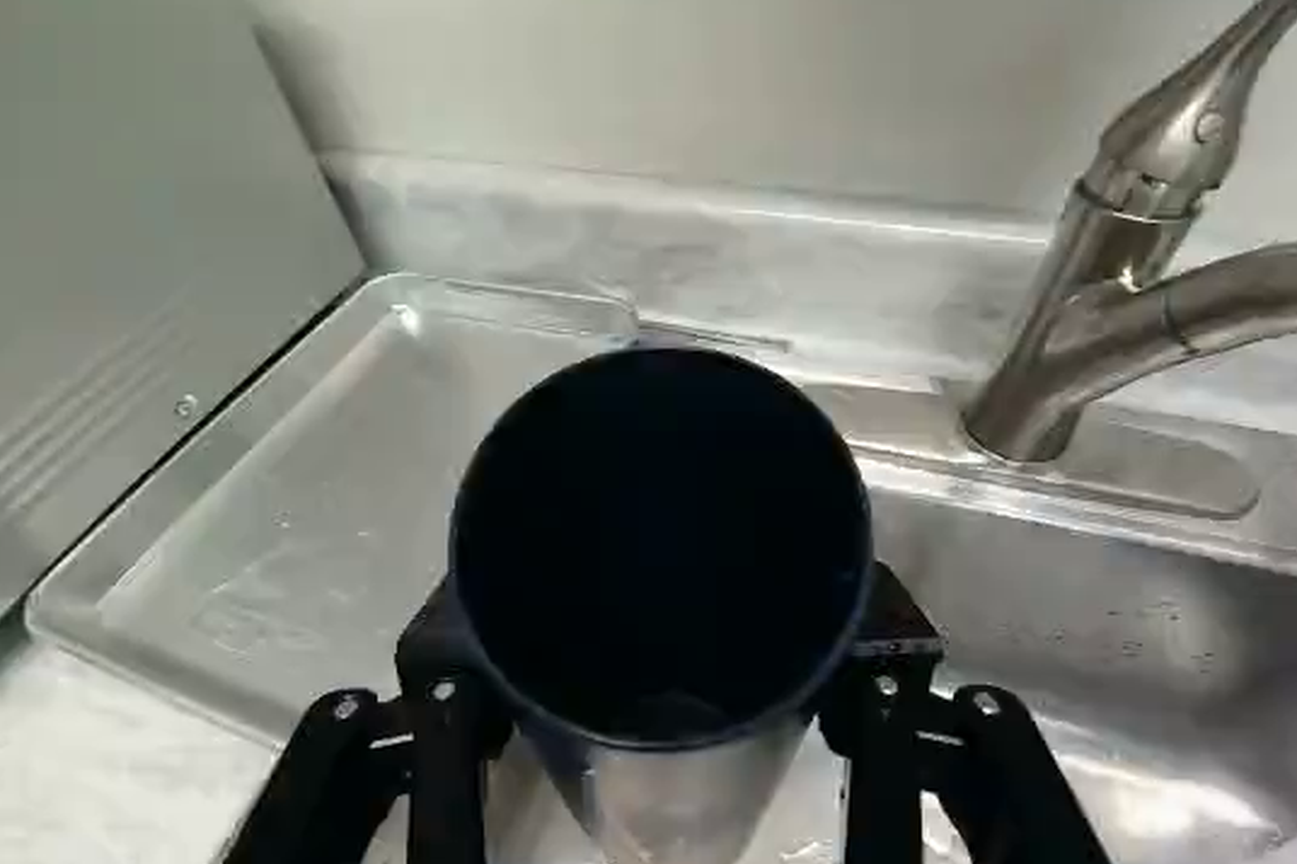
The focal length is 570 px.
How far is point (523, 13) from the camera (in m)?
0.333
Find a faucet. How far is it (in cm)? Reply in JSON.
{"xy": [1104, 325], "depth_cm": 22.9}
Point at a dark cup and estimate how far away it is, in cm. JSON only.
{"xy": [664, 514], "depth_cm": 15.7}
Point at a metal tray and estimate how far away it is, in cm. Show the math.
Location: (255, 582)
Edge pixels: (164, 691), (546, 293)
Size in pixels = sqrt((546 - 164)**2 + (691 - 293)**2) = 552 px
True size ~ 31.5 cm
Distance from the camera = focal length * true size / size in pixels = 570 * 31.5 / 552 = 32.5 cm
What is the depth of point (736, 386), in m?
0.127
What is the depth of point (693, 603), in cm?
18.0
